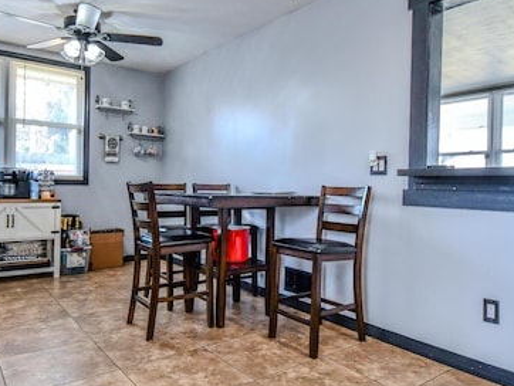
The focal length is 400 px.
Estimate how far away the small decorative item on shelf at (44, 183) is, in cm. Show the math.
Endpoints: (43, 169), (43, 200)
Real size: about 34.2 cm
Size in pixels = 200 - 169 = 31 px
Distance = focal length * real size / size in pixels = 400 * 34.2 / 31 = 441.3 cm
